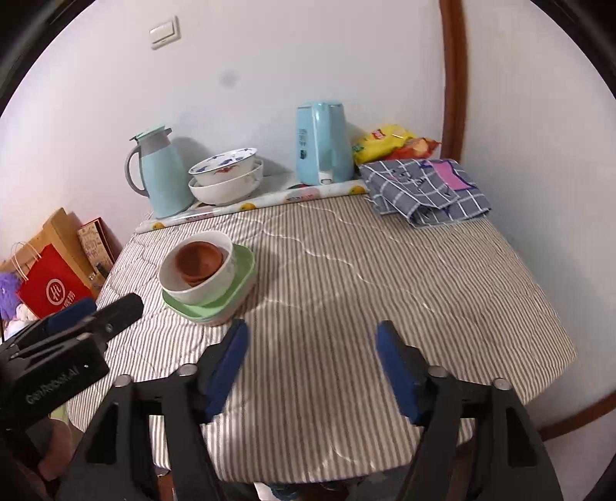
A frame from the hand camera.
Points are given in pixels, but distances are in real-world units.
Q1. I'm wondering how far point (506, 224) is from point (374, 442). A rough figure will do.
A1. Best guess: 62cm.

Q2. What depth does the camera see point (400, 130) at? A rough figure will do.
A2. The camera is 52cm from point (400, 130).

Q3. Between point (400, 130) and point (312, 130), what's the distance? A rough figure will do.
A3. Straight line: 24cm.

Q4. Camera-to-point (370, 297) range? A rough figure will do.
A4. 32cm from the camera.

